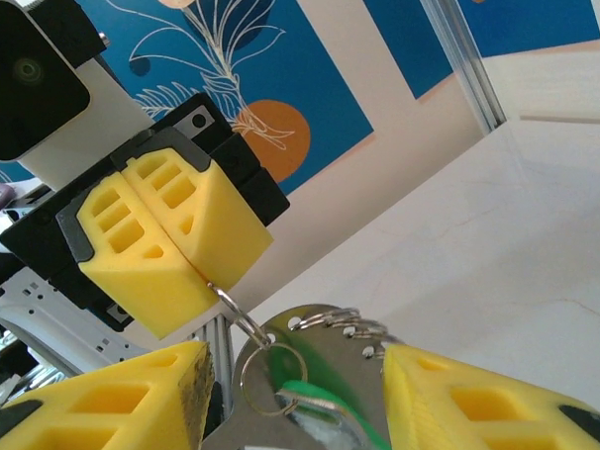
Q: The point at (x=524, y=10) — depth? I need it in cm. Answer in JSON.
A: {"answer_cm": 61.8}
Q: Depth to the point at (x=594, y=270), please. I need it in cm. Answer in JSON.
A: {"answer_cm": 42.0}
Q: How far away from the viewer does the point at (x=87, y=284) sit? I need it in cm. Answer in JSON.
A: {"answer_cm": 15.9}
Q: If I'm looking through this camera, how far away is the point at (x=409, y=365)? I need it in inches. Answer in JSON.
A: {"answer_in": 3.1}
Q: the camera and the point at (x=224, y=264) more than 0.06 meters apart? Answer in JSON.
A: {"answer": true}
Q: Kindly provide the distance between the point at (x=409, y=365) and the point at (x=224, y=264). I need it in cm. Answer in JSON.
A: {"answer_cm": 5.3}
